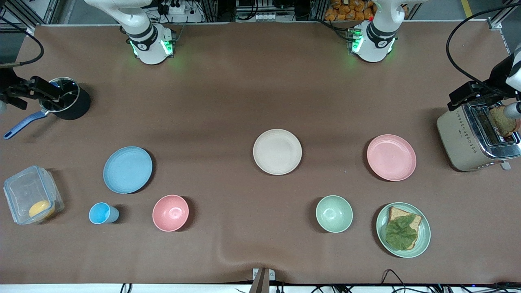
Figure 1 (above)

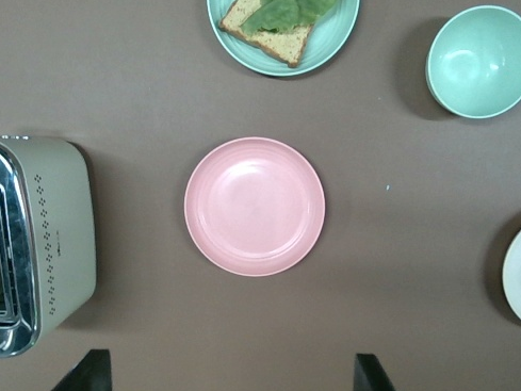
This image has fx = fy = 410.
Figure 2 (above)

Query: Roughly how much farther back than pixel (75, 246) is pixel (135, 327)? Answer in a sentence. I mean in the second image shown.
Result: Compared with pixel (75, 246), pixel (135, 327) is farther from the lens by 91 millimeters.
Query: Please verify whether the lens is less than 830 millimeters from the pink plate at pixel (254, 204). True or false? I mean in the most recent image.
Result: true
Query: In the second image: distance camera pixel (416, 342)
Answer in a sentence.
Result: In camera coordinates, pixel (416, 342) has a depth of 617 millimeters.
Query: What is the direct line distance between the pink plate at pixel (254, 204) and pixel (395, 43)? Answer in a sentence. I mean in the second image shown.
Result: Taking depth into account, the pink plate at pixel (254, 204) and pixel (395, 43) are 295 millimeters apart.
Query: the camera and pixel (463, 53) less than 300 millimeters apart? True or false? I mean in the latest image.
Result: false
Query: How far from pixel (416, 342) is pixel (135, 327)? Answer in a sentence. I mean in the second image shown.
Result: The distance of pixel (135, 327) from pixel (416, 342) is about 434 millimeters.
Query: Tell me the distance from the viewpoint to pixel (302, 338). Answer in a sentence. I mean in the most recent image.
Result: The estimated depth of pixel (302, 338) from the camera is 623 millimeters.
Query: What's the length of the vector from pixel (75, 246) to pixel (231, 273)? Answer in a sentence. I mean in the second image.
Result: The distance separating pixel (75, 246) and pixel (231, 273) is roughly 222 millimeters.
